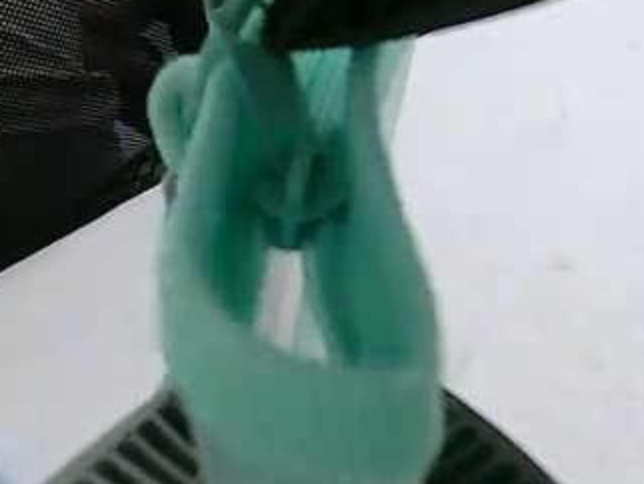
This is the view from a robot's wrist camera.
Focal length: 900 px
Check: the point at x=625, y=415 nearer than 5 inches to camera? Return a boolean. False
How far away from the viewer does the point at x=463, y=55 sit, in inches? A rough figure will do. 21 inches from the camera.
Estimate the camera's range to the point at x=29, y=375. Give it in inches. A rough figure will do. About 16 inches.
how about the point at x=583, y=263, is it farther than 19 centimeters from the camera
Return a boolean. True
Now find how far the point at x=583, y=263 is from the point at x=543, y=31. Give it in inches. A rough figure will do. Just about 9 inches.
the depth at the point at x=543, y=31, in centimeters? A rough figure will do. I'd estimate 54 centimeters.
